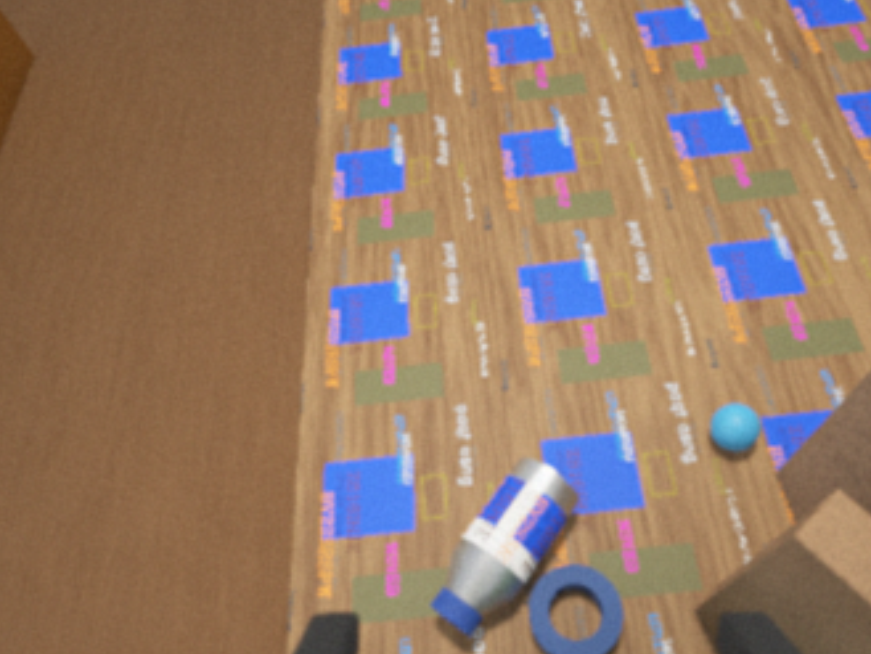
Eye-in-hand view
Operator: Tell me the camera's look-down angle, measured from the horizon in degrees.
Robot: 56°.
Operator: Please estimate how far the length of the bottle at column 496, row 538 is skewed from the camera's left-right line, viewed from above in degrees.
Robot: 52°.
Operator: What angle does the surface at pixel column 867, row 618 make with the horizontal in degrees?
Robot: 89°.
